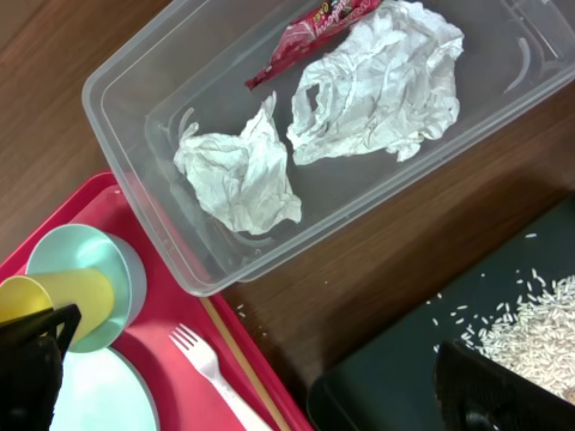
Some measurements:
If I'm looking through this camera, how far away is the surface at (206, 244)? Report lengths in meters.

0.350m

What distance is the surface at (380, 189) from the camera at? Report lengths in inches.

9.3in

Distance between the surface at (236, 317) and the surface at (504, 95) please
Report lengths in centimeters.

27.8cm

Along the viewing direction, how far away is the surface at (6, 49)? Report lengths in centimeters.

41.1cm

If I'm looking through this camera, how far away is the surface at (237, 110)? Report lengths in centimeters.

35.1cm

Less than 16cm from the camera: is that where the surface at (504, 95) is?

Nope

